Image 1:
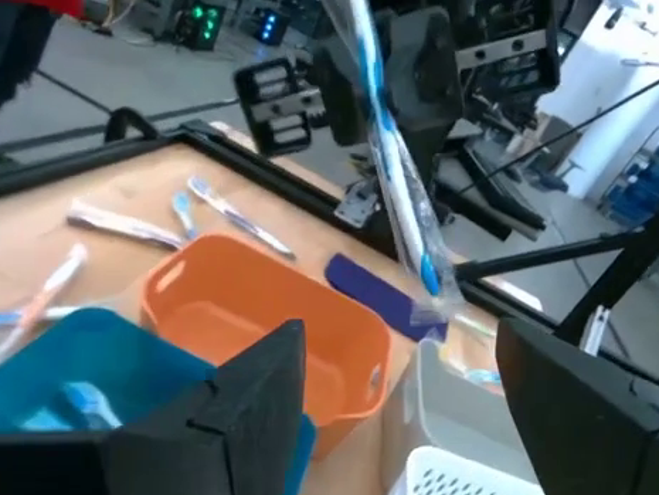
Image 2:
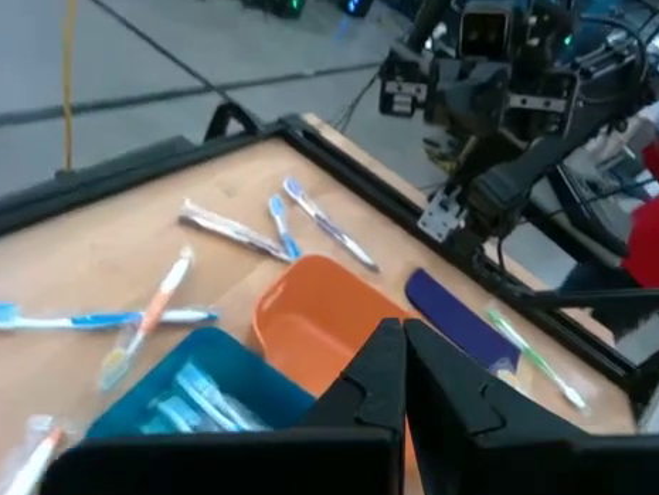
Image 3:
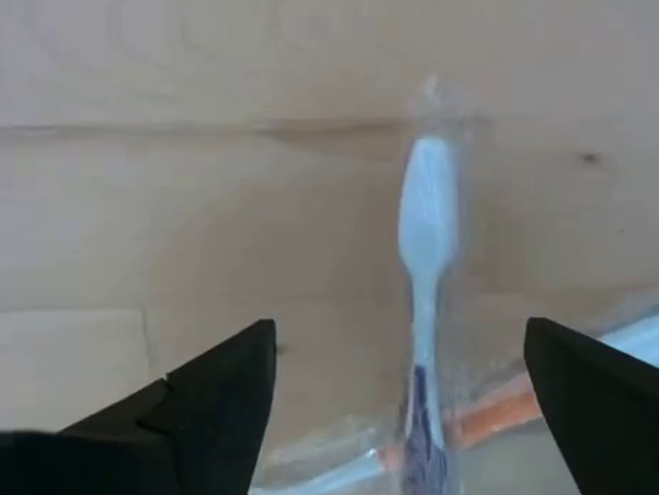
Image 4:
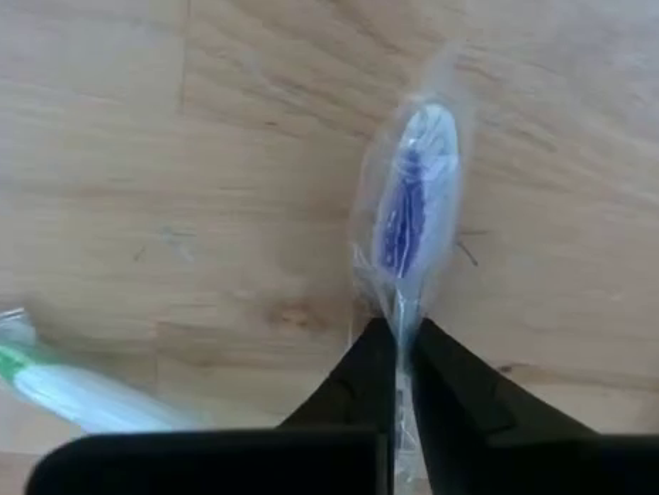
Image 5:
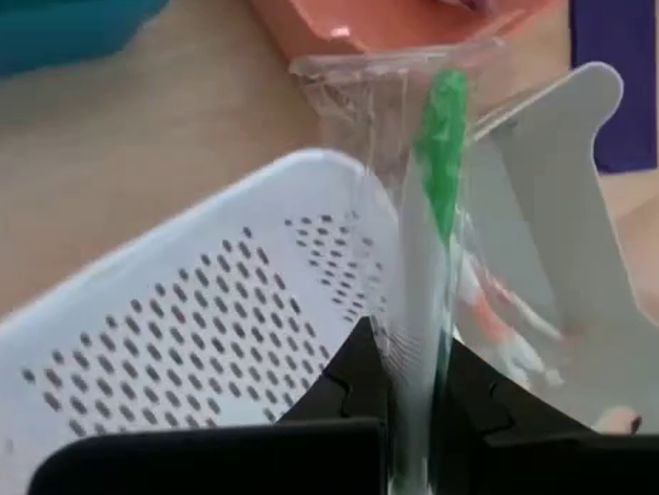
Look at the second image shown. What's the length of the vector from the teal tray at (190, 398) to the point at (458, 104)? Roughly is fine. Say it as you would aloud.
thirty-two centimetres

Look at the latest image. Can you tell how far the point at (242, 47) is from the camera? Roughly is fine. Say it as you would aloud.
twenty-one centimetres

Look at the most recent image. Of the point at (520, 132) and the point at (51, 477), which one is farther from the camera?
the point at (520, 132)

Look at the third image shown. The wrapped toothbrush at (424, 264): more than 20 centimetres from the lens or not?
no

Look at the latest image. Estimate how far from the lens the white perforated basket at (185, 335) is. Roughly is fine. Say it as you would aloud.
nineteen centimetres

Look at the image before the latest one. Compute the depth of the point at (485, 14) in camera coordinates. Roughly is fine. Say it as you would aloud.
seven centimetres

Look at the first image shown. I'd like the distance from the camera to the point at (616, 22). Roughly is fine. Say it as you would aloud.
four hundred eighty-eight centimetres

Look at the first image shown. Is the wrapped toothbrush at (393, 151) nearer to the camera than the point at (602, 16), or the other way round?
the wrapped toothbrush at (393, 151)

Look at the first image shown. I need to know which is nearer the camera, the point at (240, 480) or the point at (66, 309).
the point at (240, 480)

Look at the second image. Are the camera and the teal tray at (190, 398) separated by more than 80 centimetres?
no

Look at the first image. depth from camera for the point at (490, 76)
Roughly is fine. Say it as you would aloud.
twenty-six centimetres

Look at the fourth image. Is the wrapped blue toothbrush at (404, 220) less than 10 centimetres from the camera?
yes

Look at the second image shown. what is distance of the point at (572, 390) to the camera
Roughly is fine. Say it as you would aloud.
sixty-four centimetres

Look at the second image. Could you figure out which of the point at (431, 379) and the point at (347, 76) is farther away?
the point at (347, 76)

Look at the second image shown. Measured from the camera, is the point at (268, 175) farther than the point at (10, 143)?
no

